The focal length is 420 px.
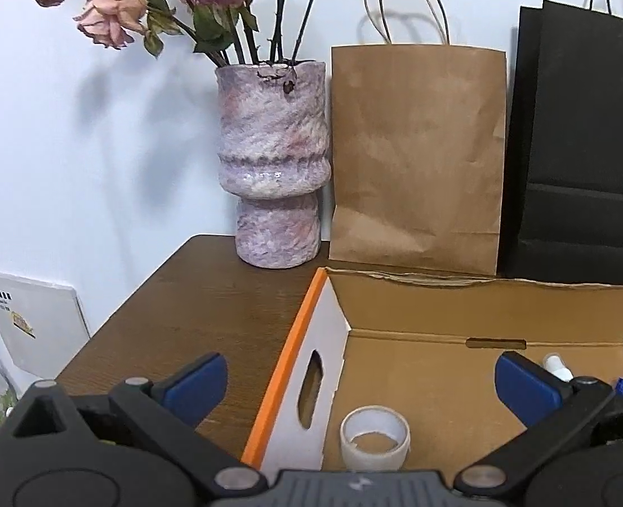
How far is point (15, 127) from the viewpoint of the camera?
25.47 inches

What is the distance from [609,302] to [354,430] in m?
0.258

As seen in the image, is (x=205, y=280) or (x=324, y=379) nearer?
(x=324, y=379)

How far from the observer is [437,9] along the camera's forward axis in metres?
0.431

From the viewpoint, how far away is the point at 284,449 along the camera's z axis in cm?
21.5

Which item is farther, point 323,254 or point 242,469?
point 323,254

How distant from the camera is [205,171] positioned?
0.599 meters

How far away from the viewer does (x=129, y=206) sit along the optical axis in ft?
2.159

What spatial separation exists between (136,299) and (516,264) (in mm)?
433

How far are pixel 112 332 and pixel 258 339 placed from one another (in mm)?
157

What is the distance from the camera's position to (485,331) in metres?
0.353

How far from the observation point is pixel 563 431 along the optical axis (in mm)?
66

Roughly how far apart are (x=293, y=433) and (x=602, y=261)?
0.395 metres

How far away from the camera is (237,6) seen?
0.338 meters

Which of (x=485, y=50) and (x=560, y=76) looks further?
(x=485, y=50)

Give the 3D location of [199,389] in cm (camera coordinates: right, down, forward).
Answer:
(-3.5, 4.1, 12.0)

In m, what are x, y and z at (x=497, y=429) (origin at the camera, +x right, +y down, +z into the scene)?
(0.133, 0.130, 0.268)

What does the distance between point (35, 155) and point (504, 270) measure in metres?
0.812

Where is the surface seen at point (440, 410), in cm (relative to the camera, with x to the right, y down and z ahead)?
(9.6, 11.9, 29.3)

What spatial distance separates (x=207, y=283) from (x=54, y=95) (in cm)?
47.0

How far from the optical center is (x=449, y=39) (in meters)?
0.445

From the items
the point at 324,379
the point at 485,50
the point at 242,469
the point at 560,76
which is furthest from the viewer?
the point at 485,50

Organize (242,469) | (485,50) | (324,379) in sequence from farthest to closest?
(485,50), (324,379), (242,469)
